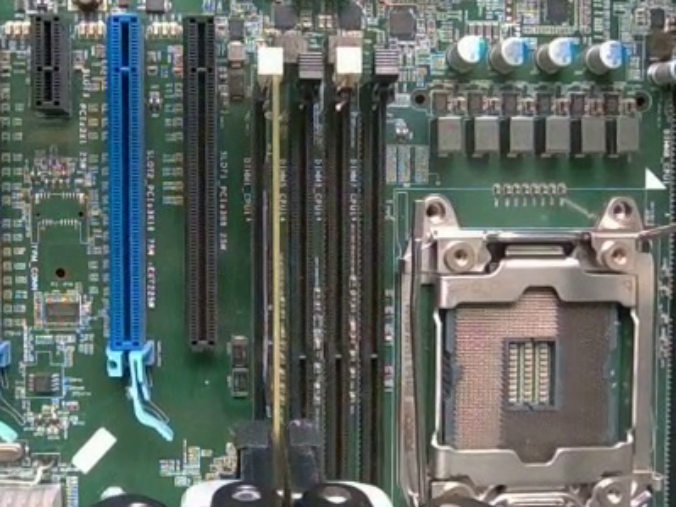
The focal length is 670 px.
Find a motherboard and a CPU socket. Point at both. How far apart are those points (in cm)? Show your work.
Motherboard: pixel (209, 155), depth ≈ 18.8 cm
CPU socket: pixel (529, 345), depth ≈ 19.5 cm
Offset across the image ≈ 10.8 cm
Depth offset = 19.5 - 18.8 = 0.7 cm
Total distance = sqrt(offset across the image^2 + depth offset^2) = sqrt(10.8^2 + 0.7^2) = 10.8 cm
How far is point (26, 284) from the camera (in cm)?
19.0
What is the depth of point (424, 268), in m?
0.19
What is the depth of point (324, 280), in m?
0.19
